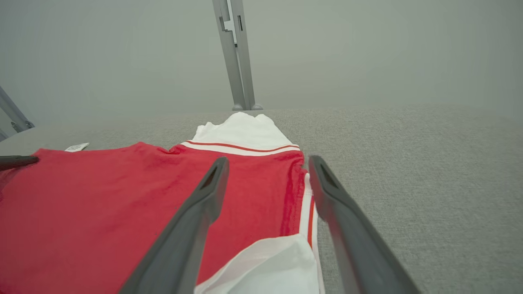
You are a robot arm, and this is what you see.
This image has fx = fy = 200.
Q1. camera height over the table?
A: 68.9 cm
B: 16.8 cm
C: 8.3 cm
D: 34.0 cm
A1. B

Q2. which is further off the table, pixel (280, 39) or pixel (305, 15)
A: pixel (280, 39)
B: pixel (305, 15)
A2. B

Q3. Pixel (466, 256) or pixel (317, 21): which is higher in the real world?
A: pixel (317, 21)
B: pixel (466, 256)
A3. A

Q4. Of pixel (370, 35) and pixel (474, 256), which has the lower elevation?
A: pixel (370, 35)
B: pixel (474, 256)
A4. B

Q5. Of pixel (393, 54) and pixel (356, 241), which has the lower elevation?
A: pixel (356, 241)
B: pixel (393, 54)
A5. B

